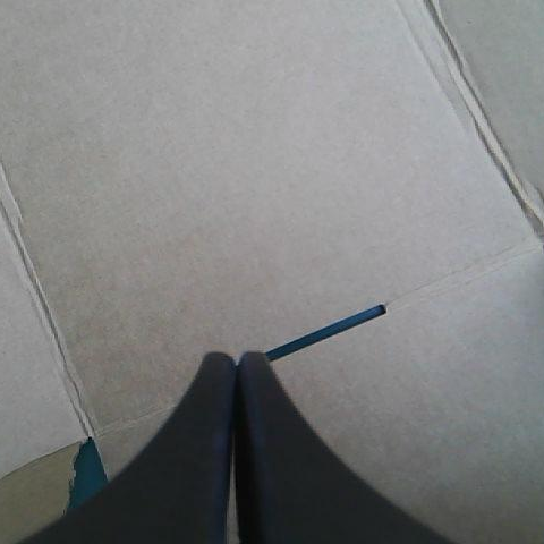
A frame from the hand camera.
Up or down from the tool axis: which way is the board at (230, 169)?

up

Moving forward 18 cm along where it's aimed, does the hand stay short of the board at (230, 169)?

no

